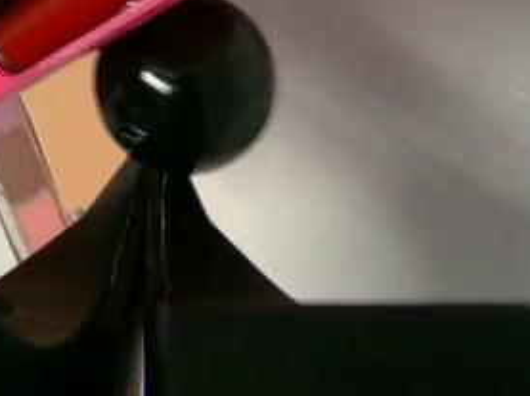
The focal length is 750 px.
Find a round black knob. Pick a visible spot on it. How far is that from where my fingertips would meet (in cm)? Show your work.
Where the fingertips would meet: pixel (156, 171), depth ≈ 14.9 cm
Round black knob: pixel (184, 81), depth ≈ 11.8 cm
Ahead = object depth - fingertip depth = 11.8 - 14.9 = -3.1 cm
Right of the fingertips ≈ 0.6 cm
Down from the fingertips ≈ -1.8 cm
Distance = sqrt(ahead^2 + right^2 + down^2) = sqrt((-3.1)^2 + 0.6^2 + (-1.8)^2) = 3.6 cm
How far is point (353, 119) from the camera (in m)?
0.230
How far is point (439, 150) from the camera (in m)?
0.214
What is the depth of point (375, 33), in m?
0.221
